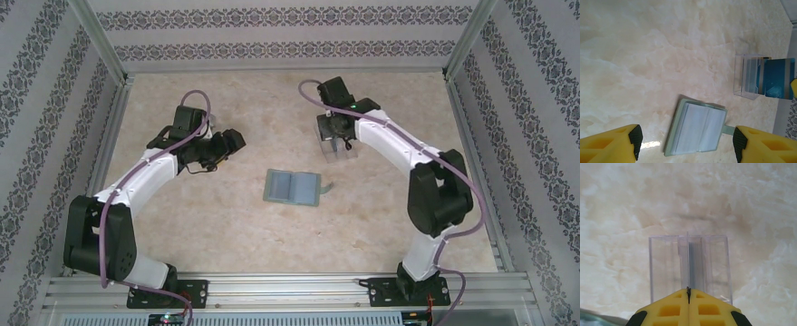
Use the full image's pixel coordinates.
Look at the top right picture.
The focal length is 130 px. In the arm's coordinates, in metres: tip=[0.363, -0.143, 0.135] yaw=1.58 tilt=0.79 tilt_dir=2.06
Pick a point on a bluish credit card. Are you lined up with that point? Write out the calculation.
Bluish credit card: at (778, 78)
Going straight down, the gripper lands at: (628, 99)
Offset right in the picture ≈ 0.274 m
Offset up in the picture ≈ 0.021 m
Picture right, in the arm's axes = (cos(yaw), sin(yaw)) = (cos(1.58), sin(1.58)) = (-0.009, 1.000)
Picture up, in the arm's axes = (-sin(yaw), cos(yaw)) = (-1.000, -0.009)
Move = offset right × picture right + offset up × picture up = 0.274 × (-0.009, 1.000) + 0.021 × (-1.000, -0.009) = (-0.023, 0.274) m
Target = tip + move = (0.363, -0.143) + (-0.023, 0.274) = (0.340, 0.131) m
Distance to move = √((-0.023)² + 0.274²) = 0.275 m
Lined up (within 0.02 m)? 0.275 ≥ 0.02, so no
